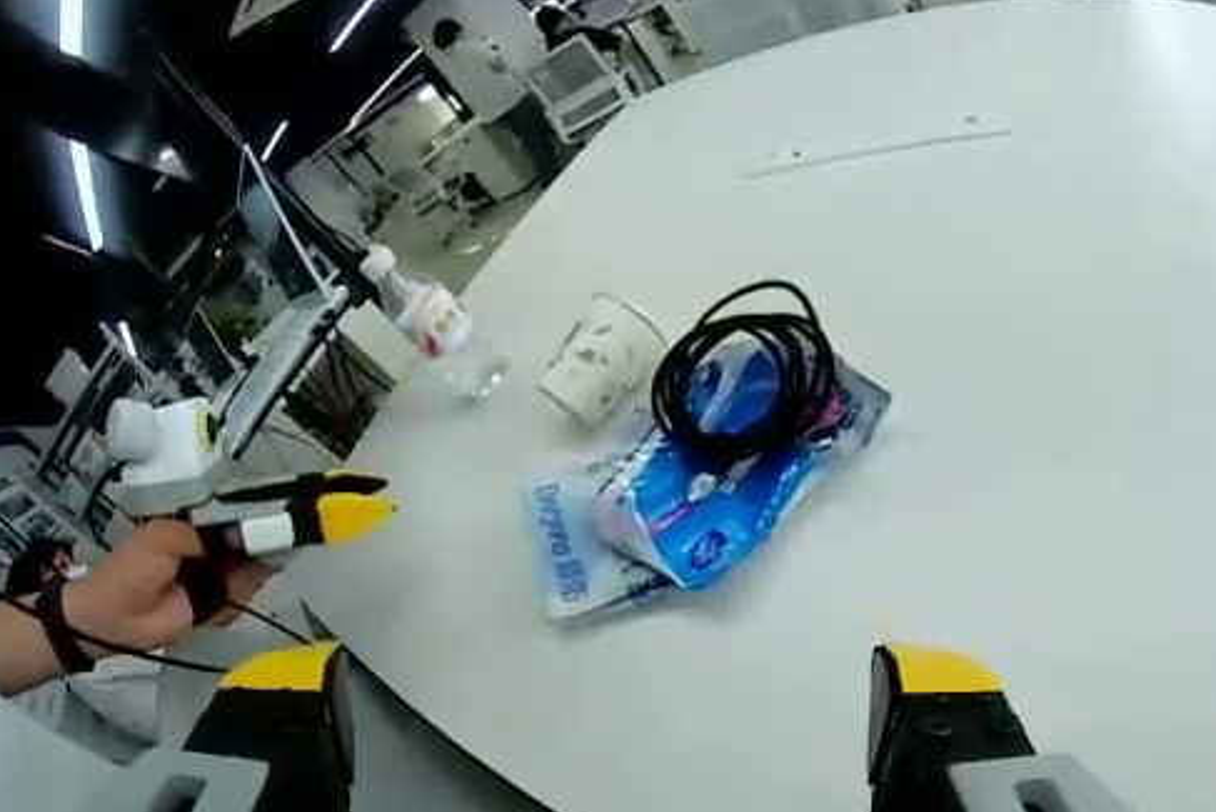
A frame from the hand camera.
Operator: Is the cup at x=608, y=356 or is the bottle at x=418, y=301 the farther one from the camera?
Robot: bottle
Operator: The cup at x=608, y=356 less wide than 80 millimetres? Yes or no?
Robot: Yes.
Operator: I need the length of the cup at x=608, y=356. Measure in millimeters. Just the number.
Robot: 83
